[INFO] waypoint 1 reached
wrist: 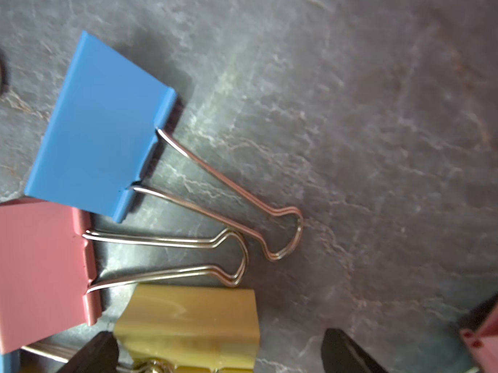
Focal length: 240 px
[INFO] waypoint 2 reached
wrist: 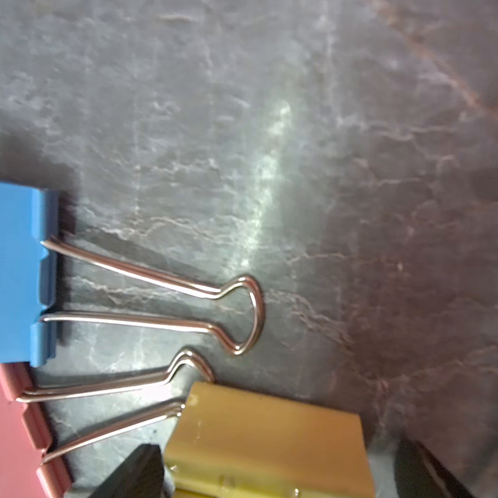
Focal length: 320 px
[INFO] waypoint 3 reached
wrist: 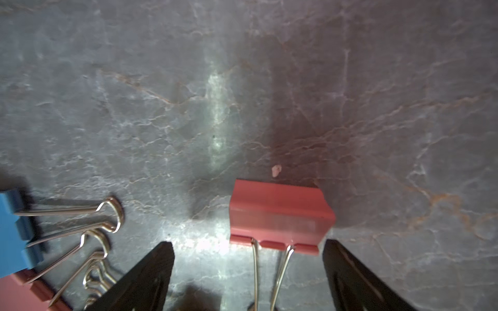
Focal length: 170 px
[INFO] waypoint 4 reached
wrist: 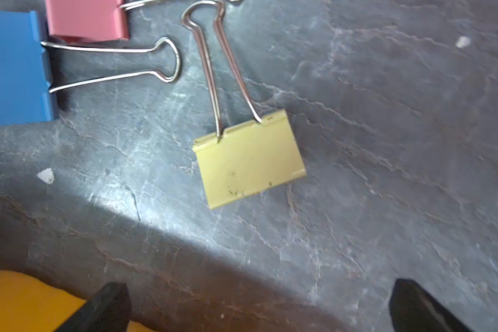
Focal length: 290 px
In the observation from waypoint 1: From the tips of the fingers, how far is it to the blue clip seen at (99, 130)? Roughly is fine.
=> ~3 inches
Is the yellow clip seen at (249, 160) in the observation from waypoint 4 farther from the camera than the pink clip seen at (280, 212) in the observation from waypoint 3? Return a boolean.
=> true
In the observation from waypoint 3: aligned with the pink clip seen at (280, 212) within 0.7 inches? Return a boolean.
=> false
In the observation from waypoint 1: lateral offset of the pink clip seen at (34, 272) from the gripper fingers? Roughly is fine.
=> left 3 inches
